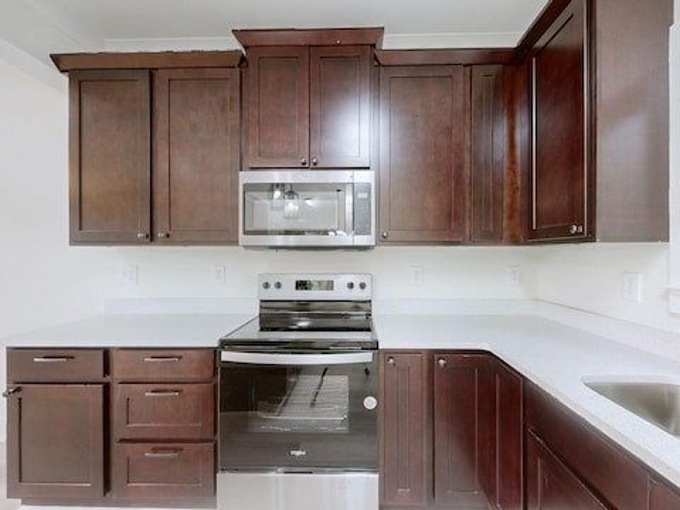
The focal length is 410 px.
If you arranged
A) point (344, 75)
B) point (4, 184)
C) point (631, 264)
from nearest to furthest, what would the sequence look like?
point (631, 264) → point (344, 75) → point (4, 184)

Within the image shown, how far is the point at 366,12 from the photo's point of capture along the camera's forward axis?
225 centimetres

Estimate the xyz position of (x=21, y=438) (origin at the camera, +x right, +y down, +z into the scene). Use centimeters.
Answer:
(-143, 83, 190)

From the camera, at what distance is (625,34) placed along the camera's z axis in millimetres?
1424

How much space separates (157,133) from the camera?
87.2 inches

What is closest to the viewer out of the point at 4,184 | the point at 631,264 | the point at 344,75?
the point at 631,264

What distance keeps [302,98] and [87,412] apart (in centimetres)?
180

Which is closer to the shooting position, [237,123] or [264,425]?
[264,425]

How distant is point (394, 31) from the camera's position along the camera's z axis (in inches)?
96.6

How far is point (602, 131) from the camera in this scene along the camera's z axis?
1418 millimetres

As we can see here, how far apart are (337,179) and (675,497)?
67.2 inches

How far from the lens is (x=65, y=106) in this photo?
2711 millimetres

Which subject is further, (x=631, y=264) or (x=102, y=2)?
(x=102, y=2)

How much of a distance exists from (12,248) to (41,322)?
1.68ft

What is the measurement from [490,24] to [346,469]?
97.8 inches

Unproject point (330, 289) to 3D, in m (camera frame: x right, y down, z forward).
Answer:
(-0.05, 0.20, 2.39)

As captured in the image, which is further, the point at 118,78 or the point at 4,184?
the point at 4,184

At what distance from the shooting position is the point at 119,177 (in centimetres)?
224

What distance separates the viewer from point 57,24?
2.29 m

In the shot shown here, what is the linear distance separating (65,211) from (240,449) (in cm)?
194

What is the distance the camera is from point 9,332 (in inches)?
108

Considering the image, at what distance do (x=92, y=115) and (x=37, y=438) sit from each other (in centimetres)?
160

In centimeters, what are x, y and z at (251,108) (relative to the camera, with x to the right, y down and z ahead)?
(-46, -76, 216)
